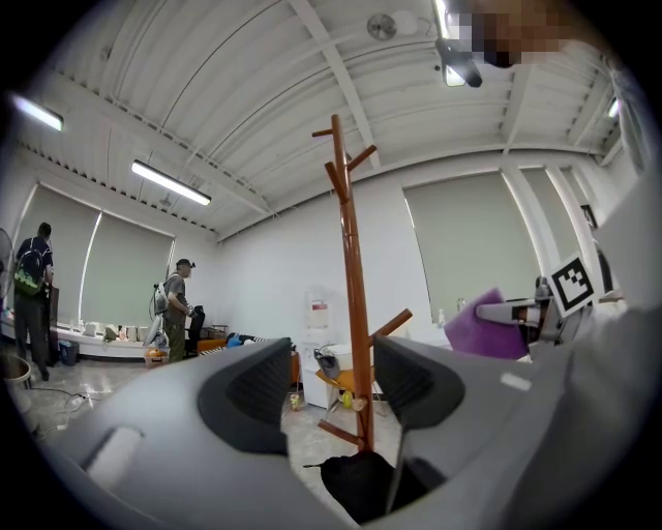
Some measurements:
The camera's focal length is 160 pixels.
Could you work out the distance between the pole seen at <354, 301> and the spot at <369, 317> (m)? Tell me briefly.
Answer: Straight line: 1.48 m.
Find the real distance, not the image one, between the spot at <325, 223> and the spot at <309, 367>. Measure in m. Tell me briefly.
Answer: Close to 1.78 m.
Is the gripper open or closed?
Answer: It's open.
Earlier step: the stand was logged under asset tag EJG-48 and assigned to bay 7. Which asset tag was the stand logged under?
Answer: EJG-48
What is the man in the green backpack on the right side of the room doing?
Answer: He's on the left, standing facing away.
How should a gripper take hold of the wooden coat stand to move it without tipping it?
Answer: Grip the main post firmly, keep it upright and move it slowly.
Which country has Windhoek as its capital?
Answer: Windhoek is the capital of Namibia.
